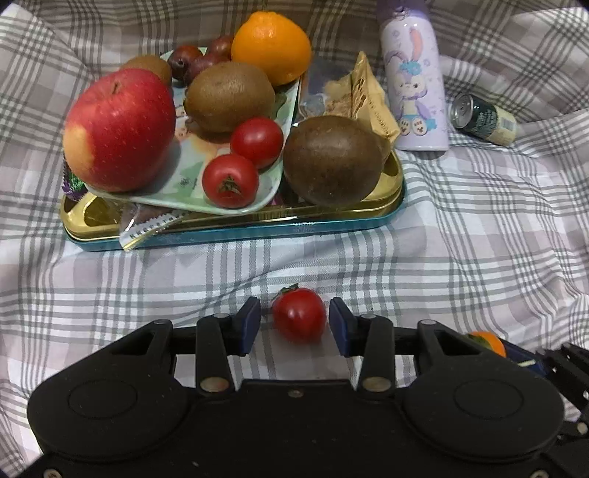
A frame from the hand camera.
* **distance to pixel (x=83, y=188) minus distance to pixel (x=95, y=134):** 73 millimetres
* **pixel (x=73, y=180) camera range:** 173 millimetres
* **pixel (x=166, y=263) depth:** 197 millimetres
